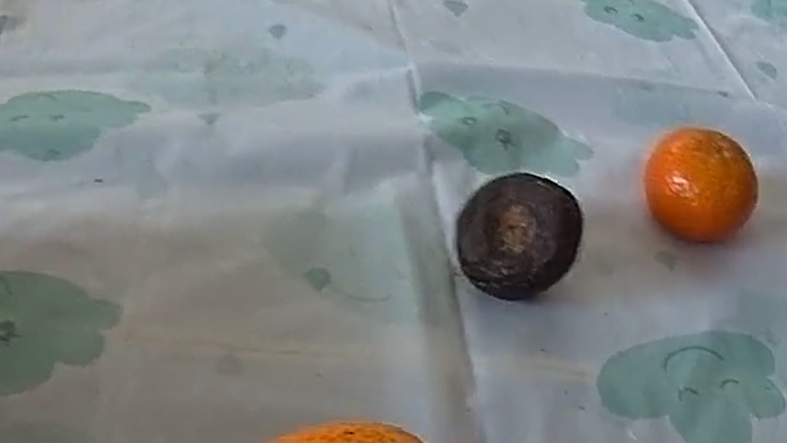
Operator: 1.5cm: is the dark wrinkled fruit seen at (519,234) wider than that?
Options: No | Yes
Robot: Yes
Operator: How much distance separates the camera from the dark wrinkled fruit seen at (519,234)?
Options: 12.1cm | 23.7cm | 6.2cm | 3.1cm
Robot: 23.7cm
